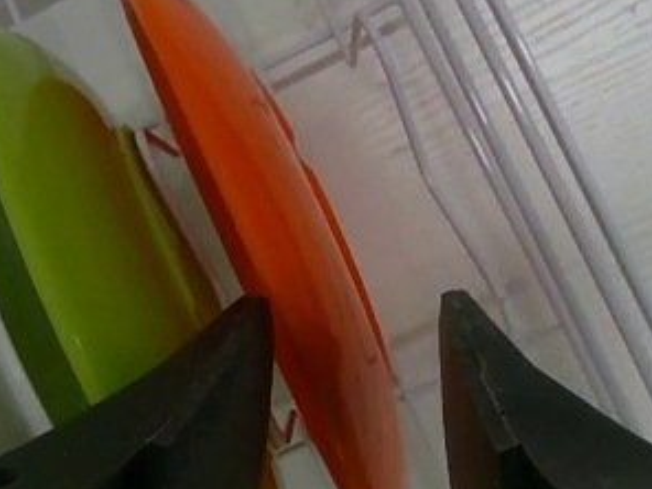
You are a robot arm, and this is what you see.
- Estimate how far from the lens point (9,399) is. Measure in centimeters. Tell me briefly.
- Point (9,399) is at a depth of 14.7 centimeters.
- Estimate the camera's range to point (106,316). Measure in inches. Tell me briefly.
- Point (106,316) lies at roughly 5.8 inches from the camera.
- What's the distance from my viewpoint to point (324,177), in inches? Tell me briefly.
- The distance from the camera to point (324,177) is 11.1 inches.
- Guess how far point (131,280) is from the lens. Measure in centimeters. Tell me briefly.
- Point (131,280) has a depth from the camera of 15.5 centimeters.
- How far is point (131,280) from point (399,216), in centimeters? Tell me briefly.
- In the real scene, point (131,280) and point (399,216) are separated by 13.8 centimeters, point to point.
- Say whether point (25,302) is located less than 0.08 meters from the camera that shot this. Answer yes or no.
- no
